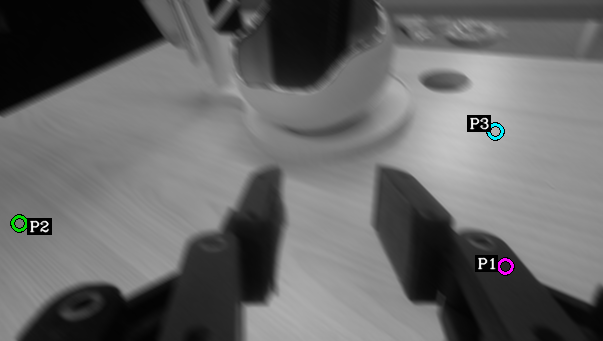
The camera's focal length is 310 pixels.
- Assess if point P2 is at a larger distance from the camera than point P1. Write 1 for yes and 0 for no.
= 1
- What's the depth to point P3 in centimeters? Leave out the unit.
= 26.5
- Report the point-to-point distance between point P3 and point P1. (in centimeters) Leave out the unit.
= 24.6
